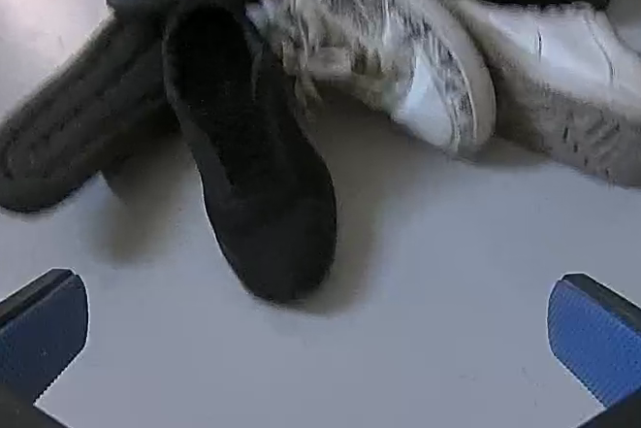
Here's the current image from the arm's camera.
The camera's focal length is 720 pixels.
| the black knit sneaker at x=248, y=148 span across | 10.1 cm |
| depth of the patterned white sneaker at x=359, y=34 | 62.8 cm |
| depth at the black knit sneaker at x=248, y=148 | 60.0 cm |
| the black knit sneaker at x=248, y=148 estimated length | 28.1 cm |
